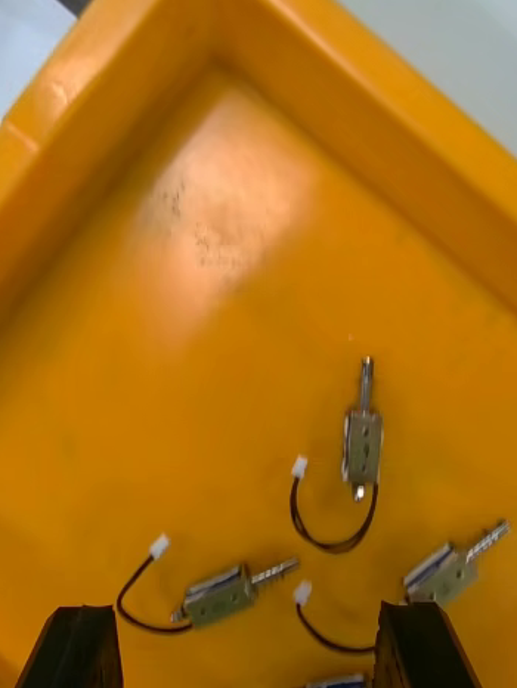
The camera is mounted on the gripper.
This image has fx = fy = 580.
Input: How much further away from here is the spot at pixel (347, 285) than the spot at pixel (489, 172)? Roughly is fine.
Output: 70 mm
Input: From the camera, how far is the spot at pixel (86, 400)? Roughly is fine.
Output: 253 mm
Input: From the camera, how far is the spot at pixel (238, 440)? Roughly is fine.
Output: 256 mm
Input: what depth is the spot at pixel (164, 666) at
Roughly is fine.
Output: 264 mm
Input: Depth to the spot at pixel (28, 440), please. Roughly is fine.
Output: 254 mm
Input: What's the range from the camera to the spot at pixel (412, 278)? Roughly is fine.
Output: 254 mm
Input: Find the distance between the spot at pixel (347, 285) and the spot at pixel (28, 440). Roughly is fine.
Output: 156 mm
